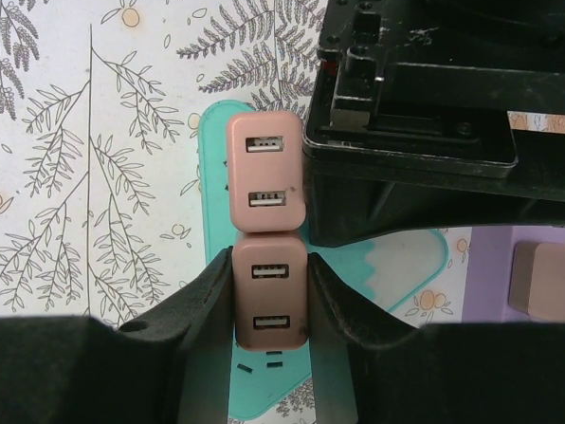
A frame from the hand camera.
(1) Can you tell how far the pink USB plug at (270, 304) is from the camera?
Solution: Approximately 4.9 in
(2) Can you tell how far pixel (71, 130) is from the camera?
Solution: Approximately 6.9 in
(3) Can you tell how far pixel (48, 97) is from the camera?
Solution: Approximately 6.7 in
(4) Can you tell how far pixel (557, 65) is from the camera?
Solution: Approximately 3.1 in
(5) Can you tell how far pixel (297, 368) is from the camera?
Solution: Approximately 6.9 in
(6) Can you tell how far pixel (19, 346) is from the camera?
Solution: Approximately 1.3 in
